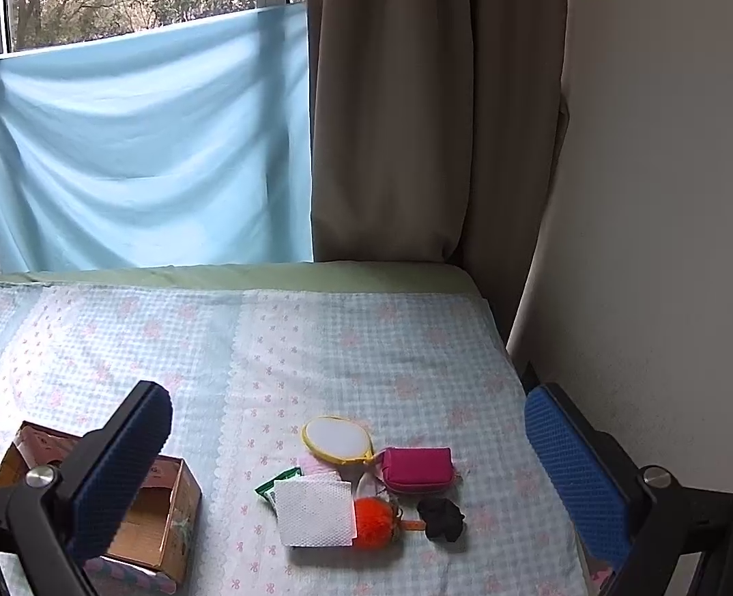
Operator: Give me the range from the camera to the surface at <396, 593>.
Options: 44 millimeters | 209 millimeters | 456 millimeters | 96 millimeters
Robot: 456 millimeters
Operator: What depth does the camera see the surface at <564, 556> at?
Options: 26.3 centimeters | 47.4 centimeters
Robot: 47.4 centimeters
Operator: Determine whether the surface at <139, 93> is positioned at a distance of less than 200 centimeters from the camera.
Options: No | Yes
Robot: Yes
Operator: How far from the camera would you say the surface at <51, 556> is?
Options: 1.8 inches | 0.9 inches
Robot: 1.8 inches
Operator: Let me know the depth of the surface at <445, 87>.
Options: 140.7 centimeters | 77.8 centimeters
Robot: 77.8 centimeters
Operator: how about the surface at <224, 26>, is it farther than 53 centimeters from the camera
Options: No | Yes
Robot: Yes
